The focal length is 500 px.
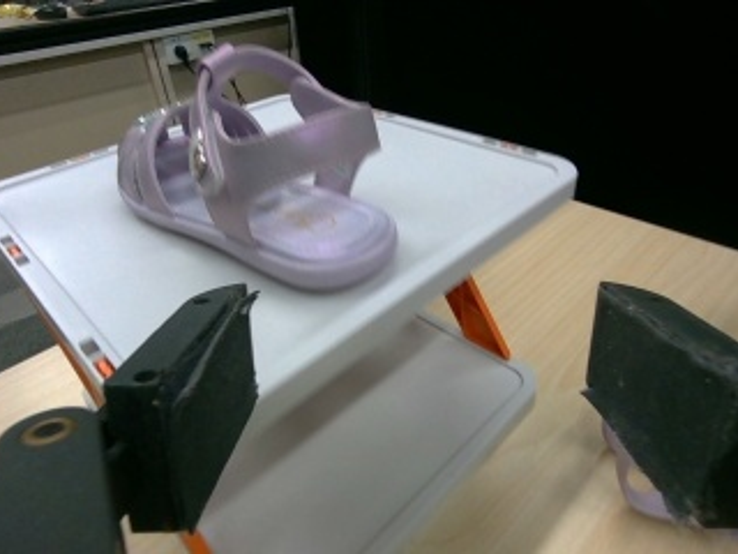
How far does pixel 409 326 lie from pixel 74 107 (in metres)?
1.34

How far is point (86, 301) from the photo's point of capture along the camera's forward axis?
197mm

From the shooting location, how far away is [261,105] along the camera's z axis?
1.287 ft

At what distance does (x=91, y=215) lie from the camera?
259mm

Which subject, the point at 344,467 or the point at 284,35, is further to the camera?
the point at 284,35

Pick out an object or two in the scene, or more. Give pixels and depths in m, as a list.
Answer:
- shelved sandal (250, 174): 0.186 m

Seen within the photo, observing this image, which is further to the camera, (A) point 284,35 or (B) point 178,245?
(A) point 284,35

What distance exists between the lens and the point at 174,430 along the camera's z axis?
0.223ft

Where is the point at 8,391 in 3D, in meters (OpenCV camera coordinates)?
(-0.278, 0.088, 0.390)

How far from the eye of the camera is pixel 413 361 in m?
0.38

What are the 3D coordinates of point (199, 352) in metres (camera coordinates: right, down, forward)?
(-0.026, 0.011, 0.077)

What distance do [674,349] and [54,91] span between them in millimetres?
1572

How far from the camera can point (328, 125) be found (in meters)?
0.19

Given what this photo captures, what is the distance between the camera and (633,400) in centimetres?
8.4

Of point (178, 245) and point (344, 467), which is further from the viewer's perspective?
point (344, 467)

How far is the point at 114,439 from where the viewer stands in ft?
0.22

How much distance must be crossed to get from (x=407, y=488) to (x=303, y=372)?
173mm
